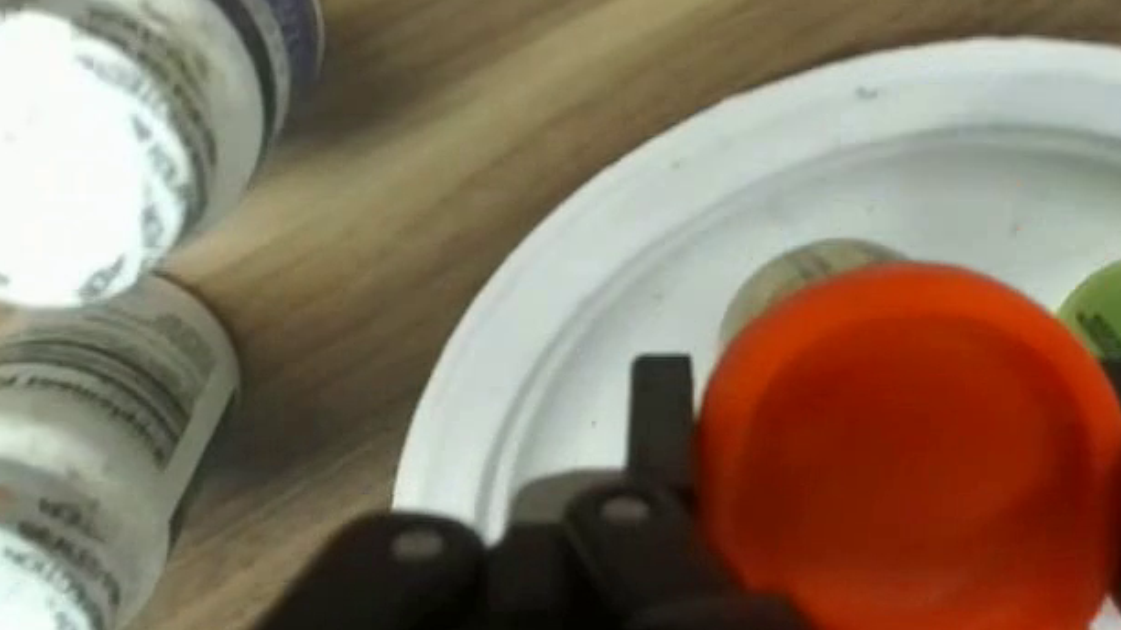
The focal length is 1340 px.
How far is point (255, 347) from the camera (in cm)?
26.9
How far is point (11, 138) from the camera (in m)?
0.164
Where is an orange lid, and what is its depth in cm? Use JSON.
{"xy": [907, 449], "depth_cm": 15.2}
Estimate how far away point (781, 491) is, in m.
0.152
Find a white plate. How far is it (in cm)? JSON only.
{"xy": [1030, 160], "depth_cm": 25.2}
